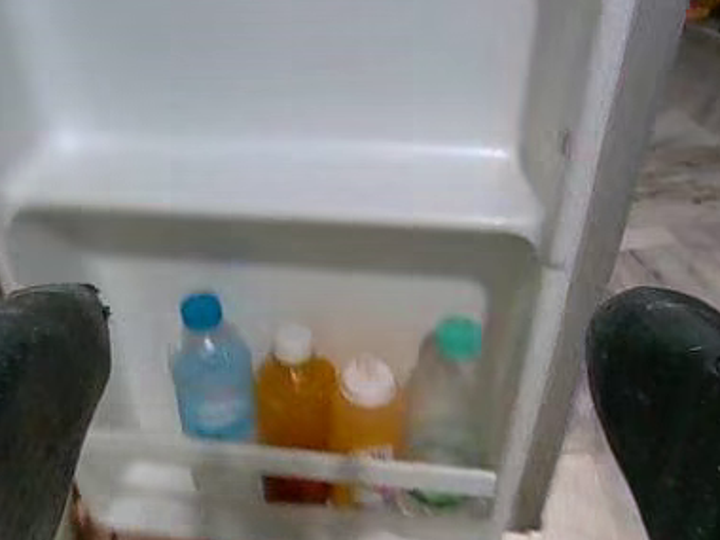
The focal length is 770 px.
Q: If a scanner swept across the photo starting from its left edge, which would it reach first, the blue-capped bottle seen at (209, 368) or the white cap seen at (370, 385)?
A: the blue-capped bottle
Q: Would pulling the blue cap seen at (201, 309) to the right bring it closer to the centre of the photo?
A: yes
